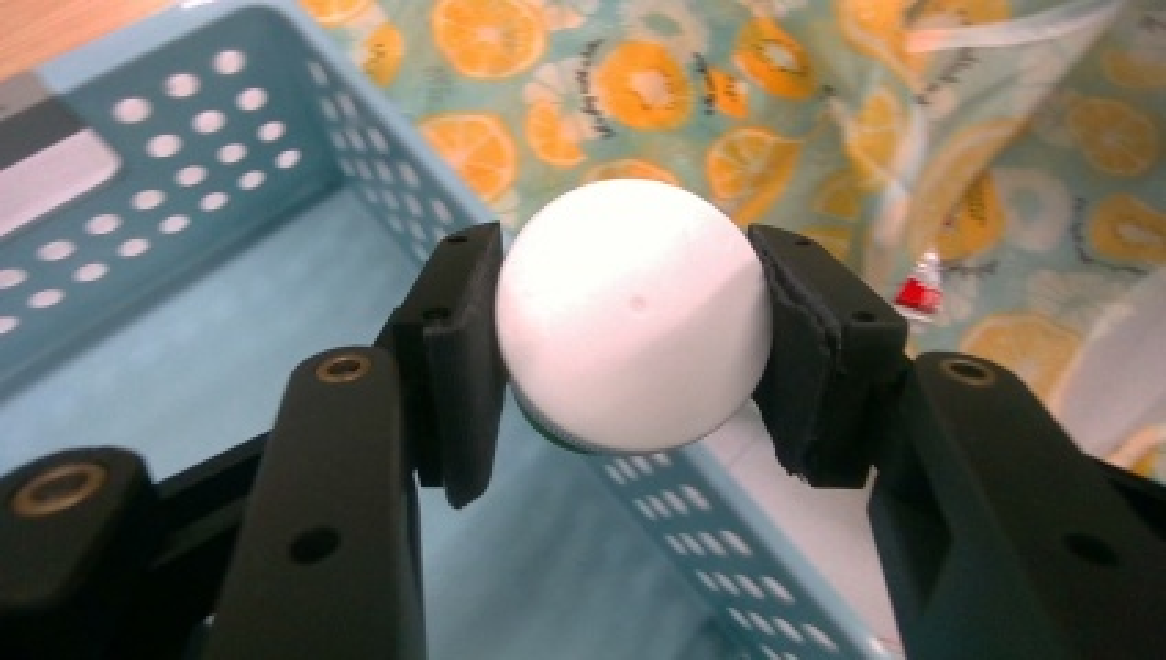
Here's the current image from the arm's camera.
**Swinging the camera left or right: which one points it more at the fruit-print cloth bag seen at (928,130)?**
right

**As a diptych made by cutting this image in two, which panel omits the part of the fruit-print cloth bag seen at (928,130), right or left?**
left

